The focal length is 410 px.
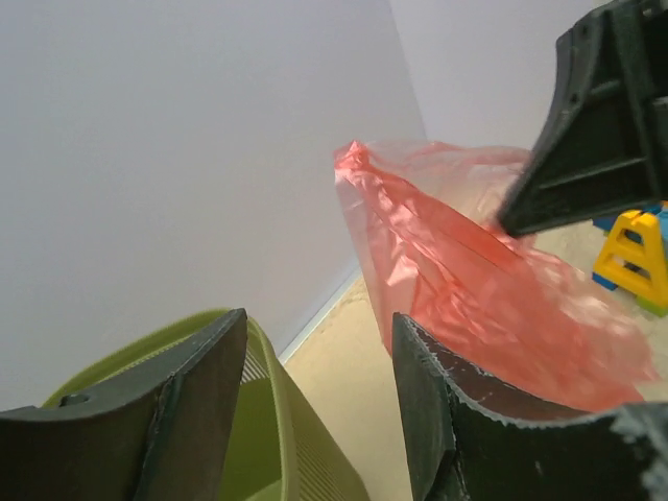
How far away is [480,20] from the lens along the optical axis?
641 millimetres

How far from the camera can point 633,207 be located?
0.207m

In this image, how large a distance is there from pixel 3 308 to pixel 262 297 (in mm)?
335

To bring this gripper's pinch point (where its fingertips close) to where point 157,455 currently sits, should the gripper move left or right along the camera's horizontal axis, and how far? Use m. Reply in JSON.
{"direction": "left", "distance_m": 0.025}

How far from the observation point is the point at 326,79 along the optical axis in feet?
2.172

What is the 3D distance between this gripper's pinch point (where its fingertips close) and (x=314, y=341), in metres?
0.567

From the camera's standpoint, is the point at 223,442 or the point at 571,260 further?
the point at 571,260

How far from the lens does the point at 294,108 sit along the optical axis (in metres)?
0.632

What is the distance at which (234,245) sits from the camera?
2.017 feet

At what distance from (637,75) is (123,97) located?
0.490 m

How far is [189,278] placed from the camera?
1.889ft

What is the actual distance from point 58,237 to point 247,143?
0.883 feet

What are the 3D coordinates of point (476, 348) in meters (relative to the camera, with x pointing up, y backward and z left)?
(-0.044, -0.190, -0.064)

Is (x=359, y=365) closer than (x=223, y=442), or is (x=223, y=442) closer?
(x=223, y=442)

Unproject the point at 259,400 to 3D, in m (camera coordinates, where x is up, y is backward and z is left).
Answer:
(-0.159, -0.441, 0.088)

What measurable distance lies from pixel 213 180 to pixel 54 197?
19.0cm

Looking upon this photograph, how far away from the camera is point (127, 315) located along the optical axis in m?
0.528

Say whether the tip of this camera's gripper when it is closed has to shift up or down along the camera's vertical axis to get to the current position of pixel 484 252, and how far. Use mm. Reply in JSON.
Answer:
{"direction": "up", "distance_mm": 25}

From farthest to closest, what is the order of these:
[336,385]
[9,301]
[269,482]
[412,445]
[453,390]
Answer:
1. [336,385]
2. [269,482]
3. [9,301]
4. [412,445]
5. [453,390]

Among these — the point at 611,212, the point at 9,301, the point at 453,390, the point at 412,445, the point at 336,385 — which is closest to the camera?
the point at 453,390

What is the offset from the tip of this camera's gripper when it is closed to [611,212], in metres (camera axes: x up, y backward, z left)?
(0.046, -0.064, -0.150)

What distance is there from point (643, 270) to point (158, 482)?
1.995 ft

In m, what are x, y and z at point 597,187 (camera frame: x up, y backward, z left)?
(0.035, -0.215, -0.137)

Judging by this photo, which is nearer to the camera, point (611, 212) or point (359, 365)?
point (611, 212)

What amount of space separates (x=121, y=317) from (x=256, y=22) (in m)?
0.436

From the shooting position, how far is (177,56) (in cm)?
49.8

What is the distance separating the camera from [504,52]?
0.650m
